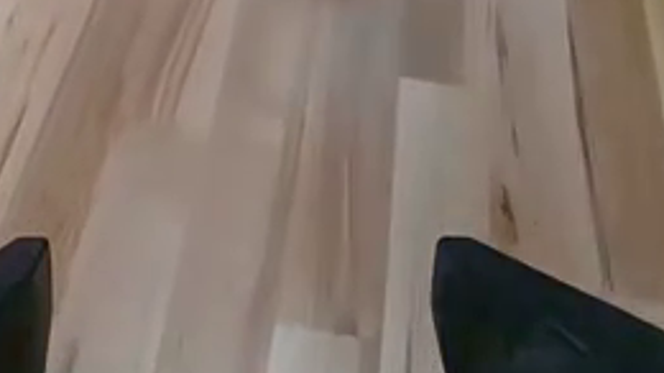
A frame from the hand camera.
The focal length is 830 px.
Question: Give me the depth of point 463,144. In mm, please. Format: JSON
Answer: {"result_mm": 413}

Question: Report the depth value at point 483,26. In mm, please. Format: JSON
Answer: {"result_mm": 459}

Question: In terms of distance from the camera, by what margin does point 422,203 exceed point 519,333 (mm)? Format: JSON
Answer: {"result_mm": 300}

Question: Measure the straight-line distance from point 259,93 to point 88,98. In mm, please. Format: JSON
Answer: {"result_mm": 84}

Question: Find the real distance, not the image one, between point 483,26 and point 463,144. In mm, please. Format: JSON
Answer: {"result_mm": 82}

Question: What's the distance between point 422,203 and point 519,333 (mm)? Format: JSON
Answer: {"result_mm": 301}

Question: How far into the scene is point 259,93, counting from the camera (mm)? Format: JSON
Answer: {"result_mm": 407}

Question: i need the depth for point 88,98
In mm, please. Format: JSON
Answer: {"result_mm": 387}

